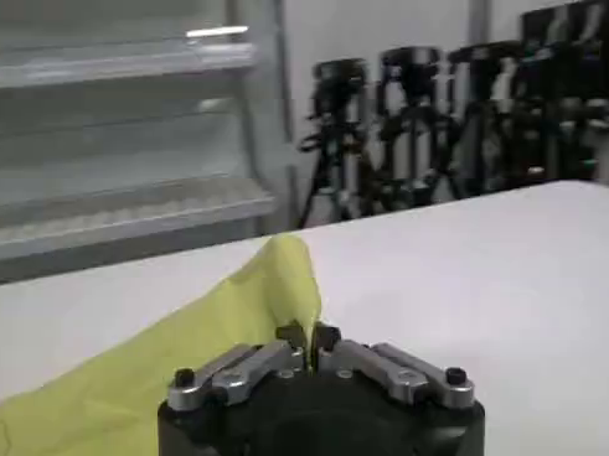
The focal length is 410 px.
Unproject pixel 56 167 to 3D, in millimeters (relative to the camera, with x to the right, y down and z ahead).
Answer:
(-761, -184, 1210)

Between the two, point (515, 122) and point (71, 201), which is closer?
point (71, 201)

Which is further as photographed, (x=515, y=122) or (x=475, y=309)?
(x=515, y=122)

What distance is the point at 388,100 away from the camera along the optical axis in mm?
1337

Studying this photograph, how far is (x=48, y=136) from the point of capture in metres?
1.181

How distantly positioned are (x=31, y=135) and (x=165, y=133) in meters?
0.385

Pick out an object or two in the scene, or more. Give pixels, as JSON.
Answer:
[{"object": "shirt", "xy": [151, 358]}]

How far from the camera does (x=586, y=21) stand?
1.568 m

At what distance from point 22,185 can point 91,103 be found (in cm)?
32.3

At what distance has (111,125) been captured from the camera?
1235 millimetres

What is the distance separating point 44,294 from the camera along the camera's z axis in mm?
480

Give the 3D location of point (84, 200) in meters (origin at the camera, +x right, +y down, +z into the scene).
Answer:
(-0.655, -0.083, 1.182)

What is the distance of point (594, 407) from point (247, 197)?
2.892 feet

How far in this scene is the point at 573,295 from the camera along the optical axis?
1.320ft

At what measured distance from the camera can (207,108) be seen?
4.334ft

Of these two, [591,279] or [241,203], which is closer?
[591,279]

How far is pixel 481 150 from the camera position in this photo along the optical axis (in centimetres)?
141.3

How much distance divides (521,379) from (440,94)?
4.687ft
